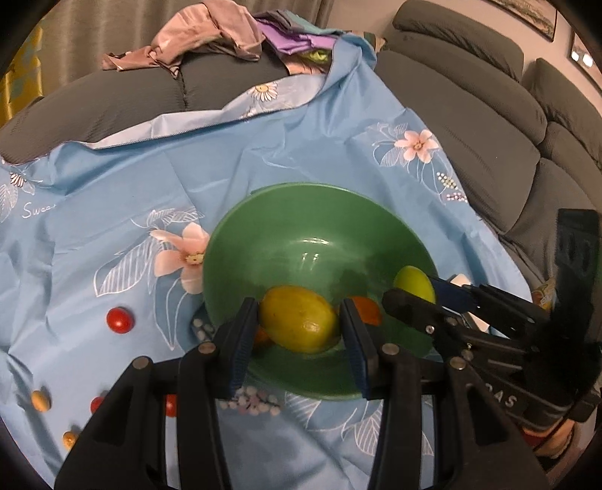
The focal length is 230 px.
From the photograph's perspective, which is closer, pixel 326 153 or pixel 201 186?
pixel 201 186

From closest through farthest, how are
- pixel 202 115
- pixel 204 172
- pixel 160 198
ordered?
pixel 160 198 < pixel 204 172 < pixel 202 115

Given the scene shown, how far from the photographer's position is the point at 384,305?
135 millimetres

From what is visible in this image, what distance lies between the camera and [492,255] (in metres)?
0.38

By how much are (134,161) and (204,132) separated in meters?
0.16

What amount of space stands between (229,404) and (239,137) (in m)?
0.44

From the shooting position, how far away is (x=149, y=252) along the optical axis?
0.662ft

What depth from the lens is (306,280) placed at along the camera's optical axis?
0.822ft

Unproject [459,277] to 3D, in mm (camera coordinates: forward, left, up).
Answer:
(294, -243, -48)

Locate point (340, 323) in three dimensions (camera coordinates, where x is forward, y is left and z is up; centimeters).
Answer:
(10.8, -1.9, -3.8)

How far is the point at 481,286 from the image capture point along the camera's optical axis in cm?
14.5

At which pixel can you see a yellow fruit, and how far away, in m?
[299,324], 0.101 m

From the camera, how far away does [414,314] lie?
117 millimetres

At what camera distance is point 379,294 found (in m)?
0.25

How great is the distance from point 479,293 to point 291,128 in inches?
17.67

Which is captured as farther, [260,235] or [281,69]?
[281,69]

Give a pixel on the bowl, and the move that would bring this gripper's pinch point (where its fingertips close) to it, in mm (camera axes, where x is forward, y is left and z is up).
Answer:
[241,241], offset (83, 57, 39)

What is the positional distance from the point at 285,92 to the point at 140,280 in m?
0.46

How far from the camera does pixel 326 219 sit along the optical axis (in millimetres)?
262
